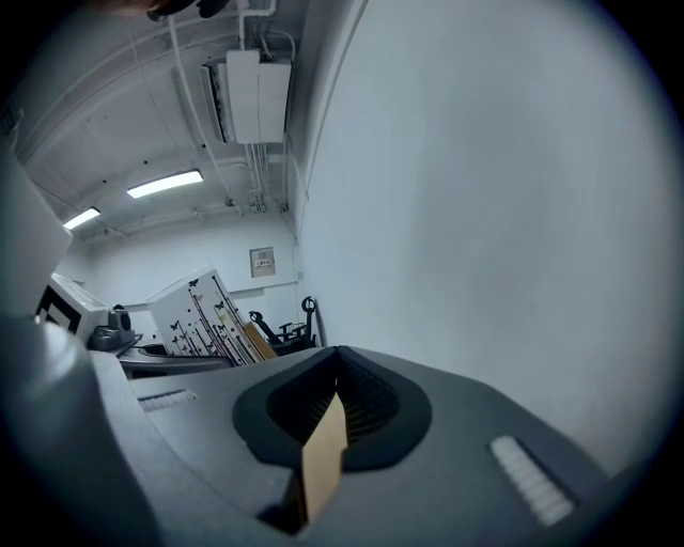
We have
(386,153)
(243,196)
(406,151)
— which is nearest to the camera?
(406,151)

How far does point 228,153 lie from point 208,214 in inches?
57.20

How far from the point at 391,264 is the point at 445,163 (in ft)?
0.915

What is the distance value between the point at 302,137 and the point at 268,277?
2.246 m

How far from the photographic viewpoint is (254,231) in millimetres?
2813

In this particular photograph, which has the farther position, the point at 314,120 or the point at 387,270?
the point at 314,120

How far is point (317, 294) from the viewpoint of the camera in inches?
62.27

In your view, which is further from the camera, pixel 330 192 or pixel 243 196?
pixel 243 196

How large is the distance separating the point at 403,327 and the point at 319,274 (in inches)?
41.90

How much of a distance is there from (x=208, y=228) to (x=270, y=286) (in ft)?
5.523

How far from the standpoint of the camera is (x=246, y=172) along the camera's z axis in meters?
2.007

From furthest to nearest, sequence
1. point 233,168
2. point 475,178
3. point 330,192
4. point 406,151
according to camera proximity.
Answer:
point 233,168
point 330,192
point 406,151
point 475,178

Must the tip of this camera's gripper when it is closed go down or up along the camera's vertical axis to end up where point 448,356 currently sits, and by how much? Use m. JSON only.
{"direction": "down", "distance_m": 0.134}

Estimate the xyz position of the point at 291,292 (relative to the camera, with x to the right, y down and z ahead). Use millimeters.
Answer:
(-873, 423, 2839)

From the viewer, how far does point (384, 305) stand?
0.503 metres

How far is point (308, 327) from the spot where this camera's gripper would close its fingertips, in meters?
1.627

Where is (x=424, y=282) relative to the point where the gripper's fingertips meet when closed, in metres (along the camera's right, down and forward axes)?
(0.198, -0.022, 0.228)

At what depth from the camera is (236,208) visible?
8.261ft

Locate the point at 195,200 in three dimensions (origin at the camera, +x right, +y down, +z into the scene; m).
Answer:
(-2.512, -1.195, 2.123)

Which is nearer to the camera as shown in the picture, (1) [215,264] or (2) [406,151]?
(2) [406,151]

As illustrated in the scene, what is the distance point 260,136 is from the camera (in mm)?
1250

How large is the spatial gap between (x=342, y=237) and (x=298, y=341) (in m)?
1.302

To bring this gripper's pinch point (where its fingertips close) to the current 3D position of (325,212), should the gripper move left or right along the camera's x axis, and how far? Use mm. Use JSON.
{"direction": "left", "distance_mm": 82}

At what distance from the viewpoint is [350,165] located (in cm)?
57.8

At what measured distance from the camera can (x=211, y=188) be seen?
2058mm

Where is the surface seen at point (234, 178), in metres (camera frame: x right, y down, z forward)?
(-1.616, -1.389, 2.044)

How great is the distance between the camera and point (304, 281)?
96.34 inches
